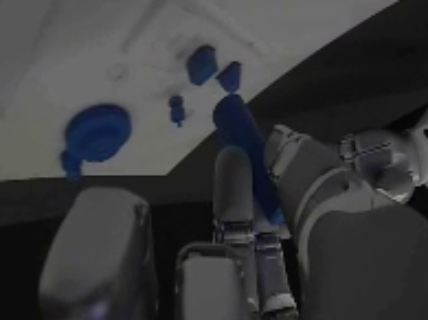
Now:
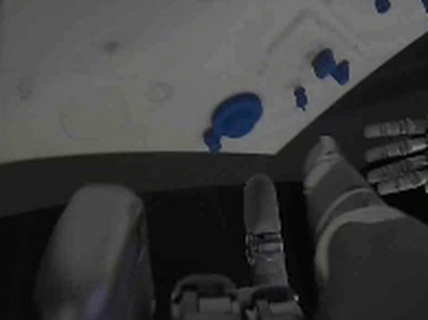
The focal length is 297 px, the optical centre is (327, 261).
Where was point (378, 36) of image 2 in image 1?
[278, 31]
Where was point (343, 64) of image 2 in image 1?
[232, 67]
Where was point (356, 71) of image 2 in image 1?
[253, 77]
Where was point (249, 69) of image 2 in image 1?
[101, 74]
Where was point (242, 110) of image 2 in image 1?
[103, 127]
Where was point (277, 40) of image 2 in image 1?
[132, 35]
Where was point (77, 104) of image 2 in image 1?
out of view
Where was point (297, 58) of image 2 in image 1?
[164, 58]
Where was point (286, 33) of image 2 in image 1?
[143, 26]
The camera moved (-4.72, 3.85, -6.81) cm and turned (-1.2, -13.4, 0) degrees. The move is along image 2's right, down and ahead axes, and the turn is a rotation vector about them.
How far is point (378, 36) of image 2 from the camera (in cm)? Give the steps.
Match in image 1: (278, 31)
Lens distortion: too large to triangulate
Estimated depth: about 30.0 cm
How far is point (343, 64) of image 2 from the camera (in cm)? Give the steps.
Match in image 1: (232, 67)
Lens distortion: too large to triangulate
Estimated depth: about 31.8 cm
